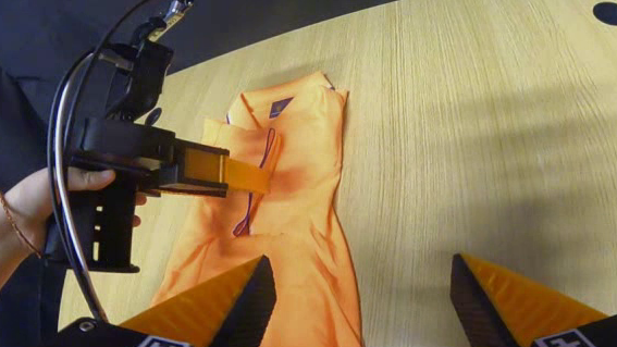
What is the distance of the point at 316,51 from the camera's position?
533 millimetres

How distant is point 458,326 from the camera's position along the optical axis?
248 millimetres

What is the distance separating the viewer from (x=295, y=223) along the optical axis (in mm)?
375

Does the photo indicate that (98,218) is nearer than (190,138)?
Yes

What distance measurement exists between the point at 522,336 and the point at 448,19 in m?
0.486

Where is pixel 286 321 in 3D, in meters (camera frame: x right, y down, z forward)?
(-0.026, 0.172, 0.328)

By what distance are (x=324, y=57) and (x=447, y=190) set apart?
12.56 inches

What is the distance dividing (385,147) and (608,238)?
25.7cm

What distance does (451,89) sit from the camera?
1.209 ft

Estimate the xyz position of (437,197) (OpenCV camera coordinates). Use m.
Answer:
(0.123, 0.029, 0.319)

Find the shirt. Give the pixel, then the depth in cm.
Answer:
(296, 262), 35.5 cm

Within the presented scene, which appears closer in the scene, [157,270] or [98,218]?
[98,218]

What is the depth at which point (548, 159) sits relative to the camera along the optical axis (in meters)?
0.272

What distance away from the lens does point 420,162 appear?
1.136 feet

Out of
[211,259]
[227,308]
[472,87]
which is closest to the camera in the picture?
[227,308]

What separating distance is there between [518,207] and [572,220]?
2.13 inches

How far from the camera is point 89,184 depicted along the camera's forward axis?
243 millimetres

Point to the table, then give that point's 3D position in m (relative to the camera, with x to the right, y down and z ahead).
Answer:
(578, 155), at (0.251, -0.009, 0.256)

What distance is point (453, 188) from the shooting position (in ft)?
1.030
